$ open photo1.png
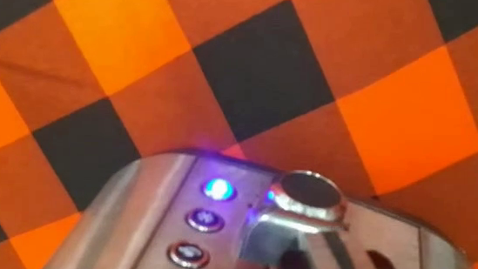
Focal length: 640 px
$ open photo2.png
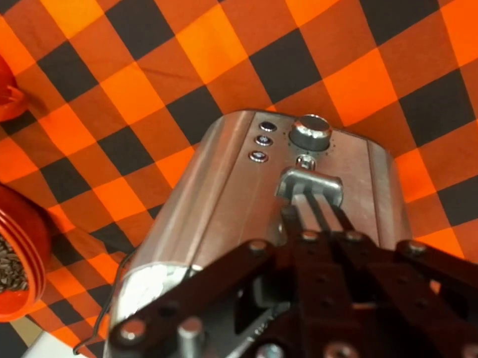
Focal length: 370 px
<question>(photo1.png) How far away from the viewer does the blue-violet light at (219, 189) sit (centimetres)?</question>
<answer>21.5 centimeters</answer>
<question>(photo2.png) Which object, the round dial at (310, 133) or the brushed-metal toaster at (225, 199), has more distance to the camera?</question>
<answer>the round dial</answer>
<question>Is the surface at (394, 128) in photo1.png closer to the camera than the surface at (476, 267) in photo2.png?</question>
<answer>no</answer>
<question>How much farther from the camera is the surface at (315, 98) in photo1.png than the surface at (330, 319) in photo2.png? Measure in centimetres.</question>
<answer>15.7 centimeters</answer>
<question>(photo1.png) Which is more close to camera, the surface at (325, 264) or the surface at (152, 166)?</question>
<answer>the surface at (325, 264)</answer>
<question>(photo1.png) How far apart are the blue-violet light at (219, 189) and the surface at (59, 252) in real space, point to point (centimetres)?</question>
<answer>5.6 centimeters</answer>
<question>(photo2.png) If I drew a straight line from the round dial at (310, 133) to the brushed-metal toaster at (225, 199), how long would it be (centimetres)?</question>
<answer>7.4 centimeters</answer>
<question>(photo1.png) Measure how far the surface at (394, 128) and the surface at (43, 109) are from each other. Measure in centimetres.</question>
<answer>14.1 centimeters</answer>
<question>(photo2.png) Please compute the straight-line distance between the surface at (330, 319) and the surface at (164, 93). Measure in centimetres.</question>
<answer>25.2 centimeters</answer>
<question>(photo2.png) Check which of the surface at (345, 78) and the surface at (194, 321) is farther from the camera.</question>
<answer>the surface at (345, 78)</answer>
